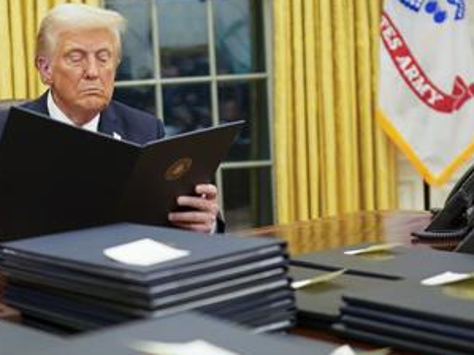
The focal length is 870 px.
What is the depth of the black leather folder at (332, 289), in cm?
125.2
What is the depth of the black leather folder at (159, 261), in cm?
111.9
